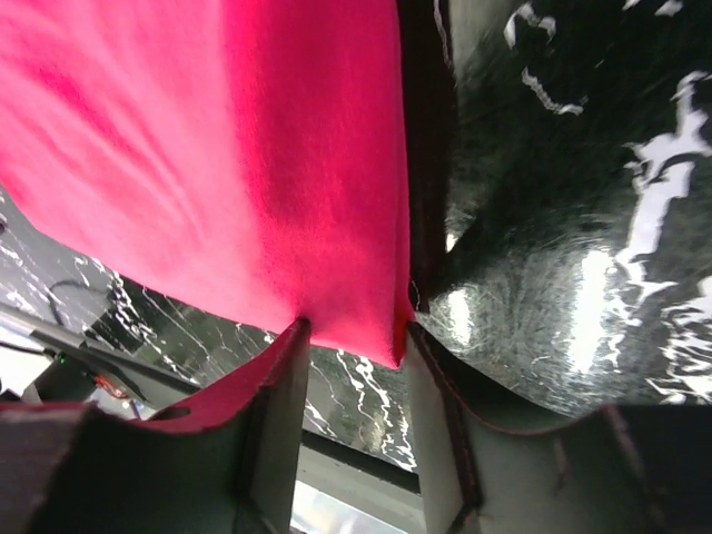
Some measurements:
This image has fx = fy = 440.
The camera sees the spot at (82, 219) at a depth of 0.176 m.
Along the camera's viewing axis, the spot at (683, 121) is 0.078 m out.
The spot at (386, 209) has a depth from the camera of 0.106 m.
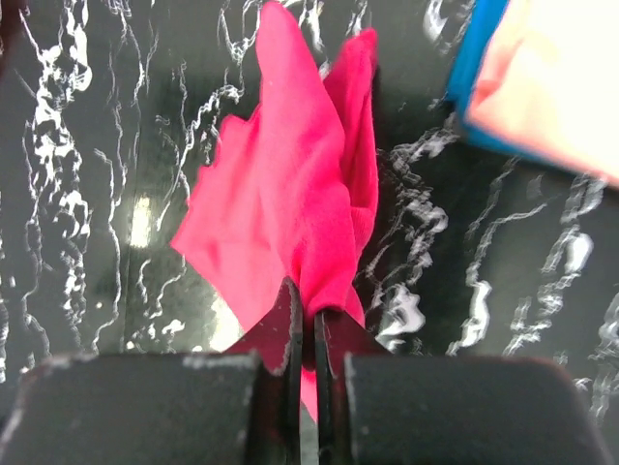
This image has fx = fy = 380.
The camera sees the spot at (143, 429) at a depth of 0.030 m.
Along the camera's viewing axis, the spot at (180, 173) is 0.324 m out.
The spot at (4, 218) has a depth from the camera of 0.371 m.
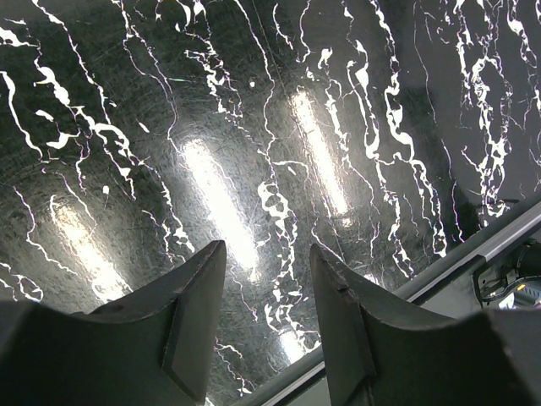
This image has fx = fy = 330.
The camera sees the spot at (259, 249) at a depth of 0.328 m.
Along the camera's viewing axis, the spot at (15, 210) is 0.245 m out.
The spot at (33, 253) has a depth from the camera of 0.254 m.
